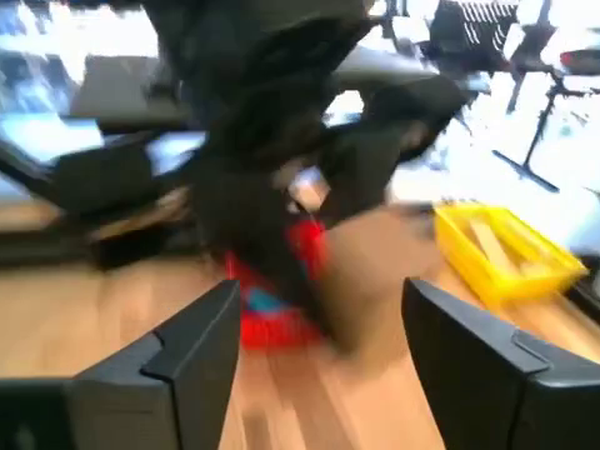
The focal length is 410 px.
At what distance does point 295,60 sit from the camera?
179 mm

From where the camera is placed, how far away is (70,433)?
0.120 feet

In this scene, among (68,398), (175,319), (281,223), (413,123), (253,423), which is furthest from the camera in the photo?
(253,423)

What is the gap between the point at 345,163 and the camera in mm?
190

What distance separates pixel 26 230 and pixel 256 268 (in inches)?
16.77

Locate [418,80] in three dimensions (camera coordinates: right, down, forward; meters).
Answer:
(0.059, -0.073, 0.206)

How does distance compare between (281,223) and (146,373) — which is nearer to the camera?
(146,373)

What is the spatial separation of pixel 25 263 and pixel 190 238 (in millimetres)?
188

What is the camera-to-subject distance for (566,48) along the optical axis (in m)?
2.472

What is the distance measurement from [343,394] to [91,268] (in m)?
0.319

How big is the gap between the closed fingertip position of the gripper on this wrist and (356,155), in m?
0.099

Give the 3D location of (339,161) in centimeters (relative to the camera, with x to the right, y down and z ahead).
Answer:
(1.8, -2.9, 19.0)

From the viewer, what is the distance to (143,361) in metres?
0.063

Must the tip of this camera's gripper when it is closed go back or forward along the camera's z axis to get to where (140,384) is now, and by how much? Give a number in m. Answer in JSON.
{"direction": "back", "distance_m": 0.056}

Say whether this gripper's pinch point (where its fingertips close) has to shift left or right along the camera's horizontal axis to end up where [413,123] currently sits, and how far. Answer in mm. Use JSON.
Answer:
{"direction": "right", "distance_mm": 50}

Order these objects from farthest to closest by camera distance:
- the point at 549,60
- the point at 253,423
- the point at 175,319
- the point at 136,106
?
the point at 549,60 → the point at 136,106 → the point at 253,423 → the point at 175,319

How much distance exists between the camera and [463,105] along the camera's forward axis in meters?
0.218

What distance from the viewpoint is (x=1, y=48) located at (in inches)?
110.60

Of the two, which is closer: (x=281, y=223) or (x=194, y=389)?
(x=194, y=389)

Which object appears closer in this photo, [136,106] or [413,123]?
[413,123]

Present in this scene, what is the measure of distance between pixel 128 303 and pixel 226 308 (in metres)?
0.386

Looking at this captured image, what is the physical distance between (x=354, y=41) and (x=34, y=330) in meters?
0.396

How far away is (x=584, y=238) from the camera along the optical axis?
235.0 centimetres

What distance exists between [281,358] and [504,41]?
247.3 centimetres

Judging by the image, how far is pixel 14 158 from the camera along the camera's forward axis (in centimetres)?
39.5

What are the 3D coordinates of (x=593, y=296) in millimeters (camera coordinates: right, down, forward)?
(345, 85, 484)

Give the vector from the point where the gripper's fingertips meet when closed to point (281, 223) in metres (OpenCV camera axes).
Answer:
(-0.015, -0.020, 0.071)
